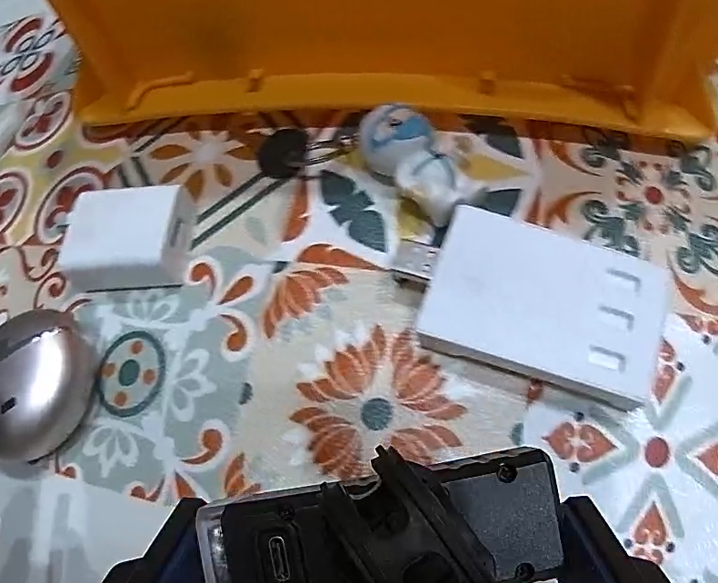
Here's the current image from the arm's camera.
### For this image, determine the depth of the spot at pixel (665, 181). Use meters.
Measured from the camera, the spot at pixel (665, 181) is 0.200 meters away.

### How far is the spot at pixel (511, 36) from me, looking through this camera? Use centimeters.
In this image, the depth of the spot at pixel (511, 36) is roughly 18.8 centimeters.

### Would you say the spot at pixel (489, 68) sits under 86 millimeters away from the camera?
No.

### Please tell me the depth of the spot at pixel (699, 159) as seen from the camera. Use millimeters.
From the viewpoint of this photo, the spot at pixel (699, 159) is 203 millimeters away.

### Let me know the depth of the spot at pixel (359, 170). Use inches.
Along the camera's viewing axis, the spot at pixel (359, 170) is 8.6 inches out.

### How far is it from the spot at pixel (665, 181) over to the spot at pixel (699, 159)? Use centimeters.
The distance from the spot at pixel (665, 181) to the spot at pixel (699, 159) is 2.4 centimeters.

